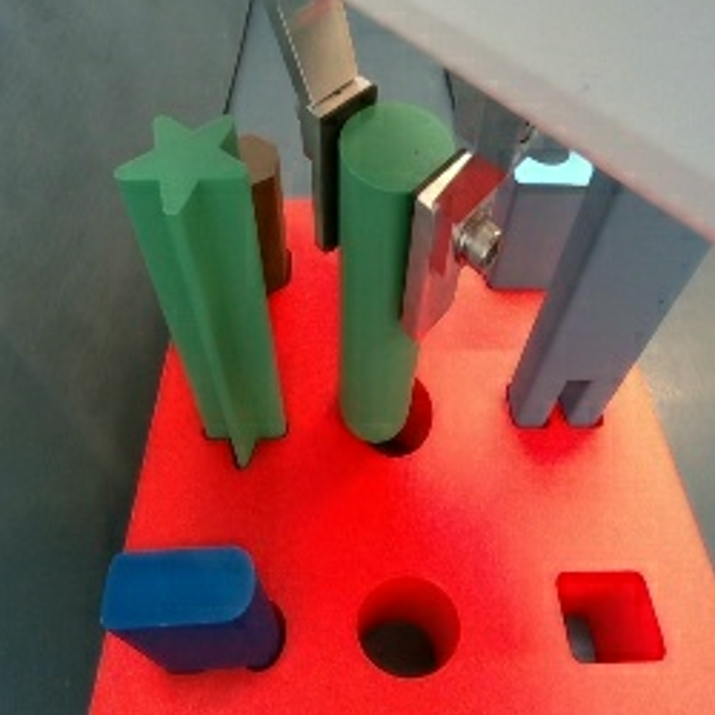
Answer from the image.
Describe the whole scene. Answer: A metal gripper holds a round green peg above a red board with shaped holes. Other pegs, including a green star-shaped one and a blue one, already stand in the board. A round hole and a squarish hole at the front are empty.
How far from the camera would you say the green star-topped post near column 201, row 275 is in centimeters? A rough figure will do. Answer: Looking through the camera, the green star-topped post near column 201, row 275 is about 13cm away.
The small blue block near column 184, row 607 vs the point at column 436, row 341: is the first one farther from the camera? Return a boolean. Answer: false
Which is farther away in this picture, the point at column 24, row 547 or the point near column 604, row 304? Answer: Between the point at column 24, row 547 and the point near column 604, row 304, the object deeper in the scene is the point at column 24, row 547.
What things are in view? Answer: A red board with holes, green, blue, brown and grey pegs, and a metal gripper are in view.
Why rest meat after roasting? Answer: Resting lets the juices settle so that less is lost when the meat is cut.
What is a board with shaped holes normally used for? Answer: It is normally used for fitting matching shaped pegs into the holes.
